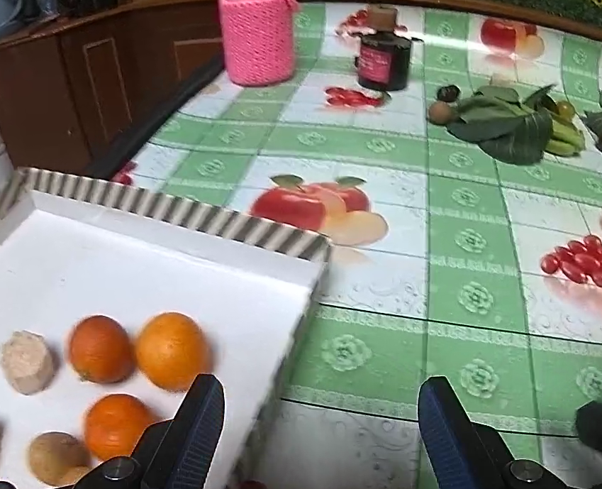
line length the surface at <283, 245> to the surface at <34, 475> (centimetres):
16.0
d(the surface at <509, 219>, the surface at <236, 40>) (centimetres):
32.5
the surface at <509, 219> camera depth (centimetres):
28.2
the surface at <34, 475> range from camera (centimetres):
13.2
